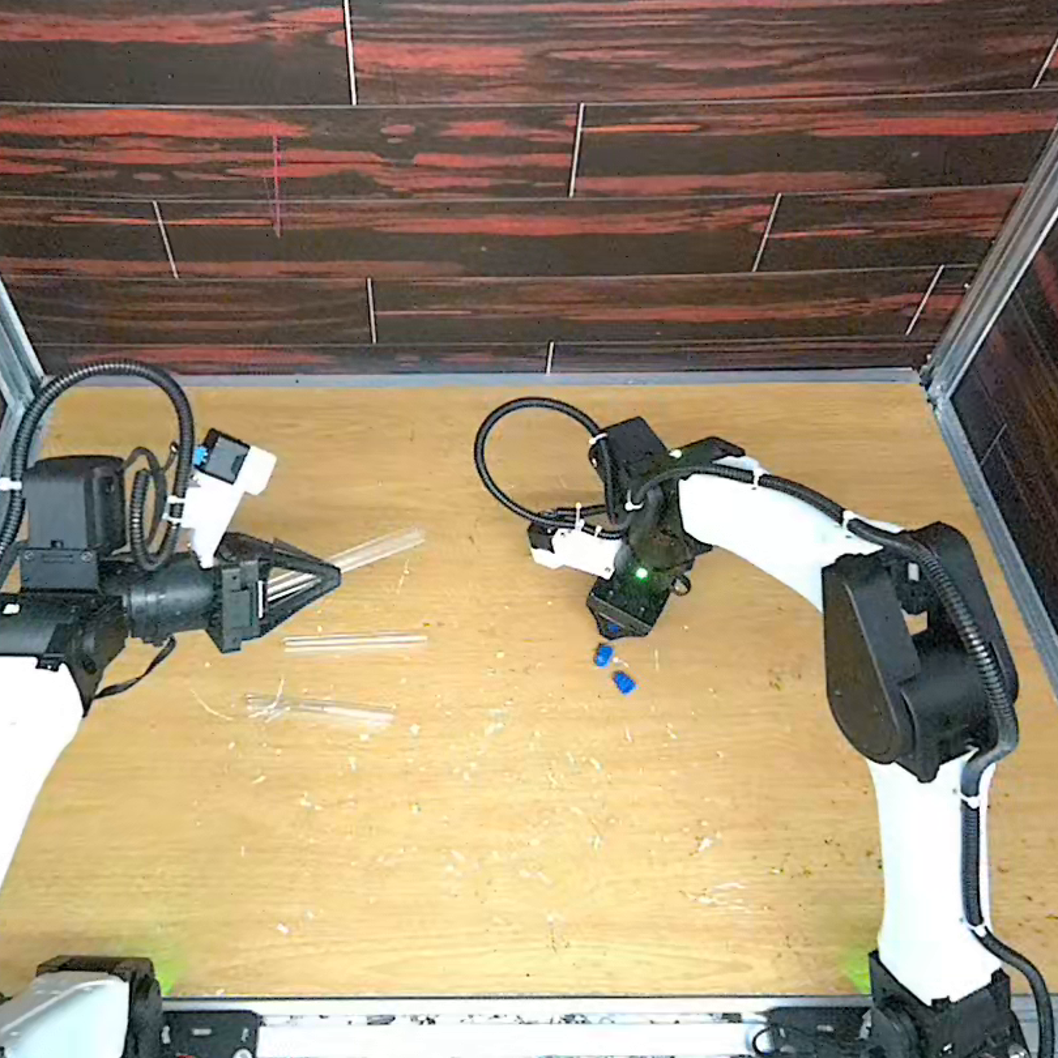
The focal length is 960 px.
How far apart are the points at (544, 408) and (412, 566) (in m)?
0.26
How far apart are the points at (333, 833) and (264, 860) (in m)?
0.07
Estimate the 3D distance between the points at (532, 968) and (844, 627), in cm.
42.8
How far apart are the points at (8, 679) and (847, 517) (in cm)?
50.8
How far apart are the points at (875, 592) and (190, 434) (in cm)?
44.1
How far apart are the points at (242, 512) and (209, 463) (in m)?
0.04
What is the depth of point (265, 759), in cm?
90.7
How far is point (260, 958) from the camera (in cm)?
80.7
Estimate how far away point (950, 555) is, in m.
0.57
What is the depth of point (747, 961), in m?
0.80
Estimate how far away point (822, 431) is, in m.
1.18
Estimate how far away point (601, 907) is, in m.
0.83
